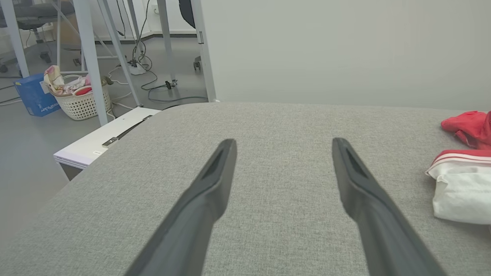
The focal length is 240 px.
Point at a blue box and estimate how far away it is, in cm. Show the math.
Location: (40, 102)
Edges: (27, 76), (46, 114)
Span in the image = sqrt((46 - 27)^2 + (114 - 76)^2) = 42 px
Actual span: about 21.2 cm
Distance from the camera = focal length * actual span / span in the image = 240 * 21.2 / 42 = 121.1 cm
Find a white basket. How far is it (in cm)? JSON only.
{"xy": [77, 105], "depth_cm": 119.0}
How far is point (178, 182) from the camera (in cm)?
29.1
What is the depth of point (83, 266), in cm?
20.9
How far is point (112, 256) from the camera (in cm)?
21.6
